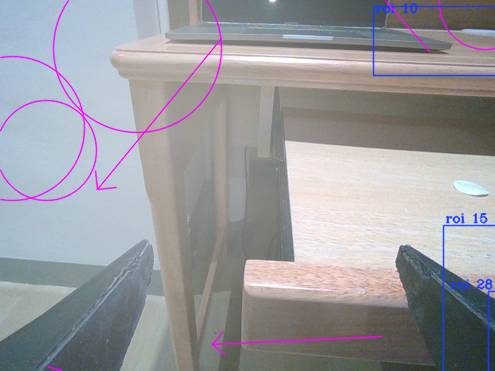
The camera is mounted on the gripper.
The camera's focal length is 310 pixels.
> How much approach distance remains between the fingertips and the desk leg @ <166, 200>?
247 mm
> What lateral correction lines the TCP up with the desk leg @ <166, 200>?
108 mm left
